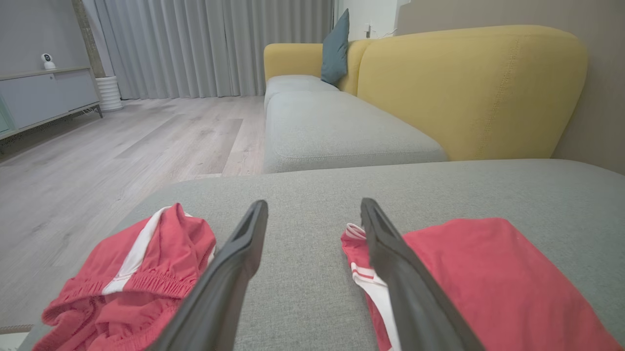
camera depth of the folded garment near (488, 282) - 21.4 centimeters
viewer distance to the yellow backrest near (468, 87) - 68.9 centimeters
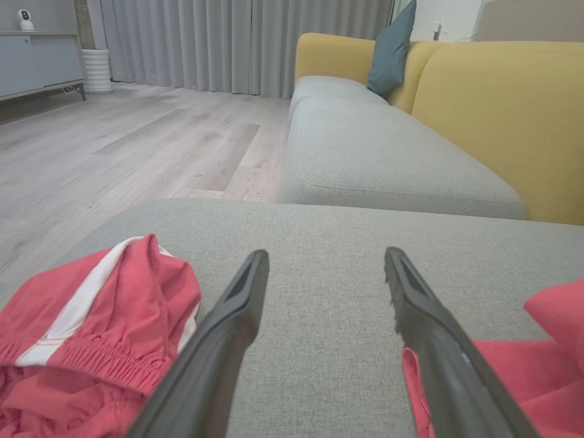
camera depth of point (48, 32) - 216.4 centimeters
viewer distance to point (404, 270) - 8.8 centimeters
